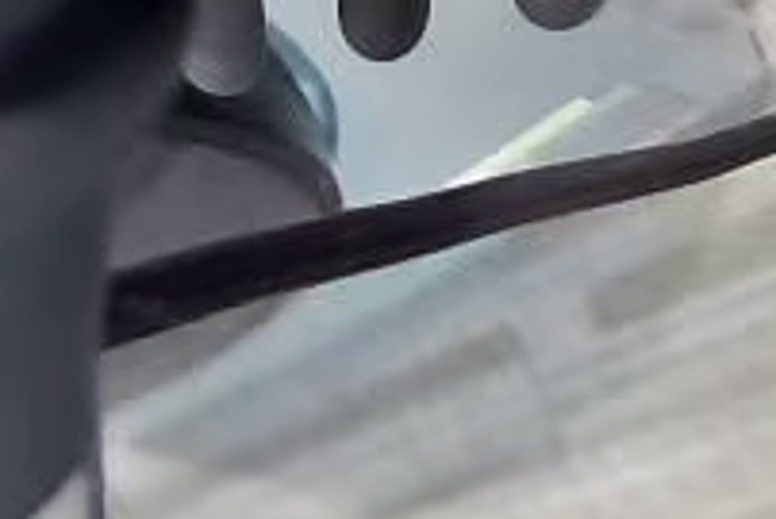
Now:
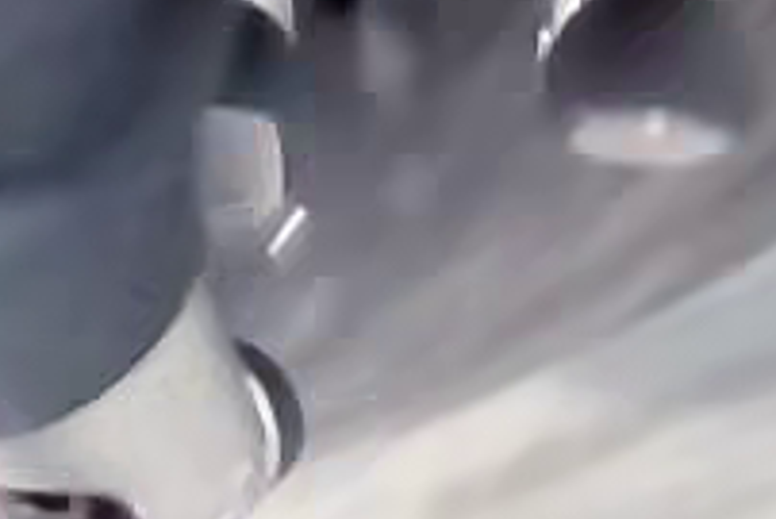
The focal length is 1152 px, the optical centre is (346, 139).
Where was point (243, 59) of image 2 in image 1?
on the gripper
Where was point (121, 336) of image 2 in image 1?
on the gripper
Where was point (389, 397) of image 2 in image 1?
out of view
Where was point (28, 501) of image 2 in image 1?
on the gripper
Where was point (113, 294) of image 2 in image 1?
on the gripper
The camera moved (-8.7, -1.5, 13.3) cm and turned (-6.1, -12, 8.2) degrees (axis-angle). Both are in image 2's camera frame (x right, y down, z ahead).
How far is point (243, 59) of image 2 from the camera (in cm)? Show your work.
Same point in image 1: it moves with the camera, so can't triangulate
Estimated depth ≈ 11.8 cm
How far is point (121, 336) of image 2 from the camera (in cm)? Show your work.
Same point in image 1: it moves with the camera, so can't triangulate
Estimated depth ≈ 7.0 cm
